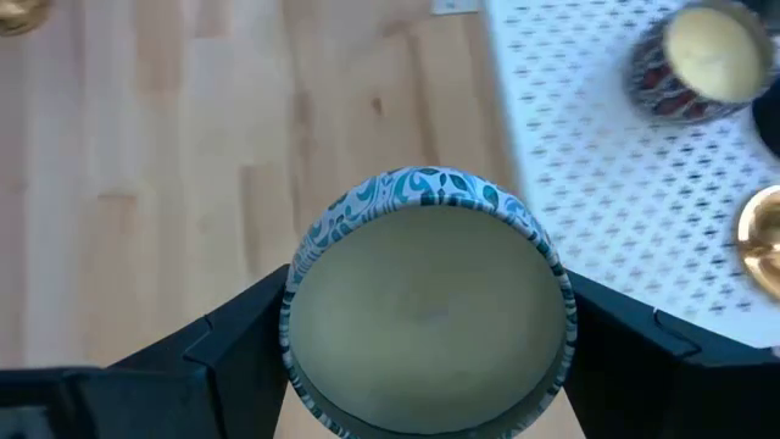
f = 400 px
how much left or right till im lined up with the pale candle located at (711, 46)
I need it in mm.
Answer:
Looks like 153mm right.
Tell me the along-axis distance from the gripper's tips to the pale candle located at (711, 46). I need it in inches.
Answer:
The pale candle located at (711, 46): 4.8in.
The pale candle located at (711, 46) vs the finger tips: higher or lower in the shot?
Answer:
In the shot, the pale candle located at (711, 46) appears higher than the finger tips.
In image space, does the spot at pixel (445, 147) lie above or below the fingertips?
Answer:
In the photo, the spot at pixel (445, 147) is above the fingertips.
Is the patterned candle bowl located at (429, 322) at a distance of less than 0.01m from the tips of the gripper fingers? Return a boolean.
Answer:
false
